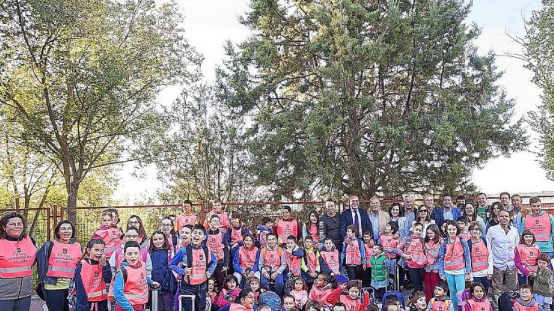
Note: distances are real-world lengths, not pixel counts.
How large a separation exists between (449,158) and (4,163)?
17.1 metres

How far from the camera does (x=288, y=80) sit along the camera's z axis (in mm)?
17010

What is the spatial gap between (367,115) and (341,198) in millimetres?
2840

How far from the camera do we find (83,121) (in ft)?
55.9

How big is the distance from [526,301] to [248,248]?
14.1ft

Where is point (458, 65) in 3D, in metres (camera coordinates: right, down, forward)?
(5.95, -2.94, 15.84)

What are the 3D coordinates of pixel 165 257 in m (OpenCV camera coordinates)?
(-1.53, 1.40, 6.79)

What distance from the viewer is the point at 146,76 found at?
18651mm

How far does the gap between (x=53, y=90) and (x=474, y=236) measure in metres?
14.0

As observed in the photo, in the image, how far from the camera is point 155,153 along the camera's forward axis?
1815 centimetres

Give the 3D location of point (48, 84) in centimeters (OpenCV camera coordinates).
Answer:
(-723, -224, 1585)

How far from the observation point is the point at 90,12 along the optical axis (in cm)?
1648

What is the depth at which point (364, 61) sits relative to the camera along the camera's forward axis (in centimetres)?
1452

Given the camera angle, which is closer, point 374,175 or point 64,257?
point 64,257

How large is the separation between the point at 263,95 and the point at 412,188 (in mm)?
5745

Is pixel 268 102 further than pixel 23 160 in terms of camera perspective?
No

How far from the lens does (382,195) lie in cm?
1565

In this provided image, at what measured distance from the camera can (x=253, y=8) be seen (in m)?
16.8

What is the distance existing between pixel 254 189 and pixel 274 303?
987cm

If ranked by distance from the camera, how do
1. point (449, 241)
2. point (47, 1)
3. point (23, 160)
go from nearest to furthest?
point (449, 241) < point (47, 1) < point (23, 160)

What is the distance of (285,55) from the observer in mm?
16857

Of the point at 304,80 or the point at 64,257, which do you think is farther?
the point at 304,80

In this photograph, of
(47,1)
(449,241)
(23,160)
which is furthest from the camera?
(23,160)
